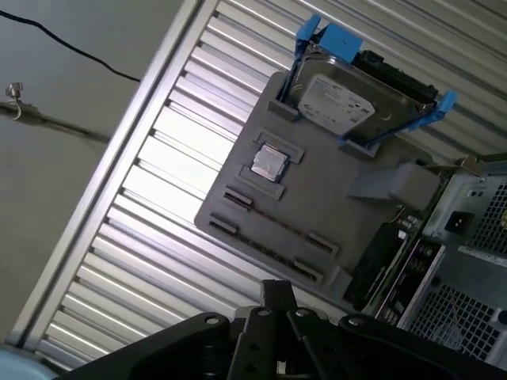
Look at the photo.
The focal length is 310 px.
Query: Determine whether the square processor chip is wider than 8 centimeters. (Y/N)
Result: N
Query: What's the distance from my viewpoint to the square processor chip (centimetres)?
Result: 35
